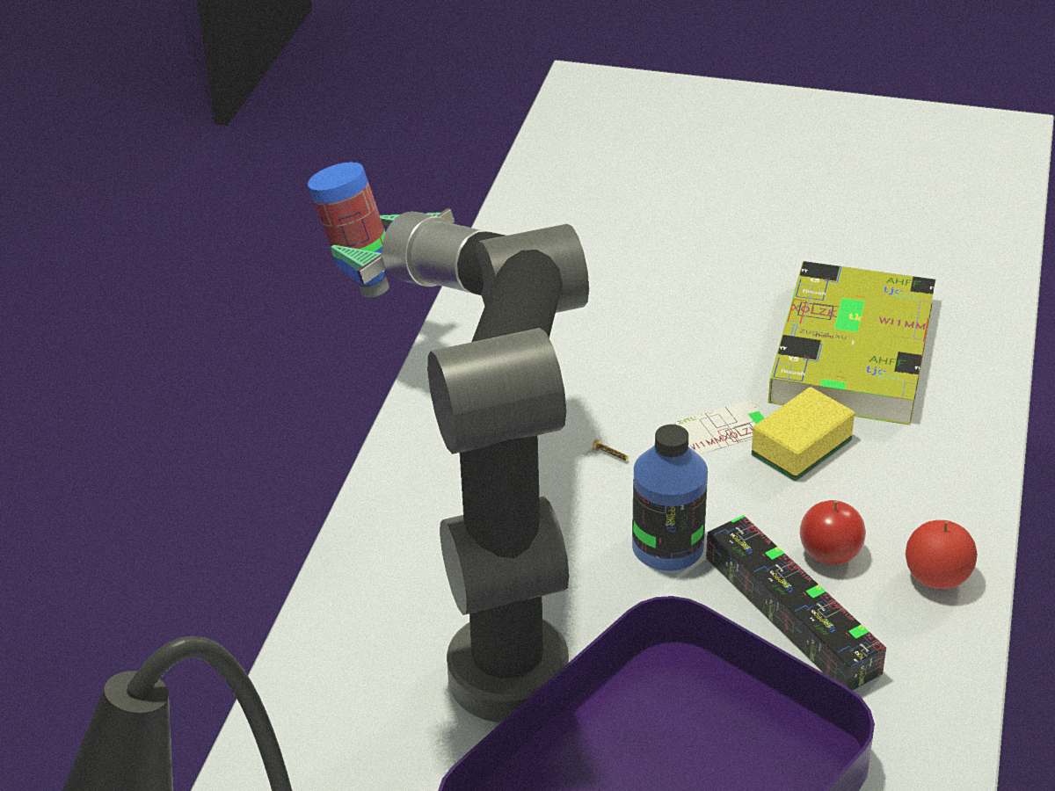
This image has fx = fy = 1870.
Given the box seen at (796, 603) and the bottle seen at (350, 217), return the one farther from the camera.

The bottle

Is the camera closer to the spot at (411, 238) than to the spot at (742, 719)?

Nope

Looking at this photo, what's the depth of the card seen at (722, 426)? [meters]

1.87 m

